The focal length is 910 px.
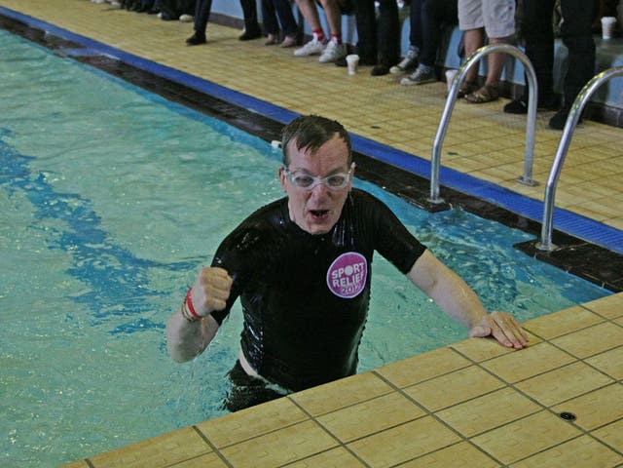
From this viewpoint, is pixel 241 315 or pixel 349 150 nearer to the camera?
pixel 349 150

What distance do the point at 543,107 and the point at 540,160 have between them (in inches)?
54.4

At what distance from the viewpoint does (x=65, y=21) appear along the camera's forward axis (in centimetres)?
1214

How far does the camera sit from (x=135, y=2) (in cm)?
1335

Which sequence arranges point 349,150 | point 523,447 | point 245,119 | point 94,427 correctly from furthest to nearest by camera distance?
point 245,119 → point 94,427 → point 349,150 → point 523,447

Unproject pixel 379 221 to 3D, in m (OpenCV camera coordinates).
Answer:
(0.21, -0.04, 2.82)

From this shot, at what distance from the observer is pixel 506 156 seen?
6016 mm

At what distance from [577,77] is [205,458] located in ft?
16.9

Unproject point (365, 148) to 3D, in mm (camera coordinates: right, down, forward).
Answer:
(371, -585, 6277)

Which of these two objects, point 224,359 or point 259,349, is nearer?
point 259,349

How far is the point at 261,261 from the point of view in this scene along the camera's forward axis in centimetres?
269

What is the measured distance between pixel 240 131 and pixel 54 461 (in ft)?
12.7

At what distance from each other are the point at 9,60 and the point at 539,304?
724 centimetres

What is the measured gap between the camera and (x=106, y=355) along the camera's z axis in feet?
13.5

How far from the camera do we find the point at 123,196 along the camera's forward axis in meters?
5.89

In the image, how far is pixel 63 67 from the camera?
938cm

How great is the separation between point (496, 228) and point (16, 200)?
3034 mm

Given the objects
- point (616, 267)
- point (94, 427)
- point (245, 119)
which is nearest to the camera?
point (94, 427)

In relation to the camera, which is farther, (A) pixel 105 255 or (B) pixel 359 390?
(A) pixel 105 255

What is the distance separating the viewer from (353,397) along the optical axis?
2367mm

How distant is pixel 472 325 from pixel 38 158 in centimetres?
465

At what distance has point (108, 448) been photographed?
3.52 meters

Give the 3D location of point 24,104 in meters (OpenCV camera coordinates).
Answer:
(-2.51, -1.13, 8.01)
